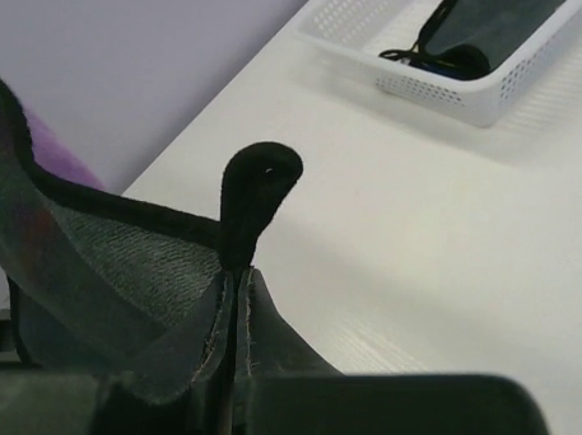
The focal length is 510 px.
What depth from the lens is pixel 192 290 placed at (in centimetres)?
16.0

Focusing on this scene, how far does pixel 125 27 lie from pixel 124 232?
72.1 cm

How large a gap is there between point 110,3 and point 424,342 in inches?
26.29

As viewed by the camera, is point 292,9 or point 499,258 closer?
point 499,258

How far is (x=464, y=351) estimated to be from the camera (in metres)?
0.465

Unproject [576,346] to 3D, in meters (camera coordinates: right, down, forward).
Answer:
(0.236, 0.107, 0.430)

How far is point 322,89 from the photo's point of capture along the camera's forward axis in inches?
30.49

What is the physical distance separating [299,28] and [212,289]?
0.683 metres

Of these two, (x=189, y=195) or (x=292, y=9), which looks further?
(x=292, y=9)

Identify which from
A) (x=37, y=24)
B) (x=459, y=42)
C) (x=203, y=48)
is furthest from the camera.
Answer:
(x=203, y=48)

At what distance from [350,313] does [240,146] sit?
35.2 cm

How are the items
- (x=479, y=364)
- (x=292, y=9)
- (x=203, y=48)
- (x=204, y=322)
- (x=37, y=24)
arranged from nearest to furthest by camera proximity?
(x=204, y=322) → (x=479, y=364) → (x=37, y=24) → (x=203, y=48) → (x=292, y=9)

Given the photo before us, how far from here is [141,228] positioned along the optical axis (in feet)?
0.555

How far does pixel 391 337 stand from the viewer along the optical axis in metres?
0.500

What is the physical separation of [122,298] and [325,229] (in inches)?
17.61

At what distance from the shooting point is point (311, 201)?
0.649 metres

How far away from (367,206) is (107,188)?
1.624 ft

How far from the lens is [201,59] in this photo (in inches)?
35.48

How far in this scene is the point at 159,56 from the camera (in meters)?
0.847

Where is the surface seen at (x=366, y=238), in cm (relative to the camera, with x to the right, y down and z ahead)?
(8.5, 2.4, 58.1)

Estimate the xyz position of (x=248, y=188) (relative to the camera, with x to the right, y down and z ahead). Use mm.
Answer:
(-11, -7, 129)

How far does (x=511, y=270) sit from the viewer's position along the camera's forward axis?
49.1 centimetres

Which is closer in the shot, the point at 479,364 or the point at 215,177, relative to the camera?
the point at 479,364
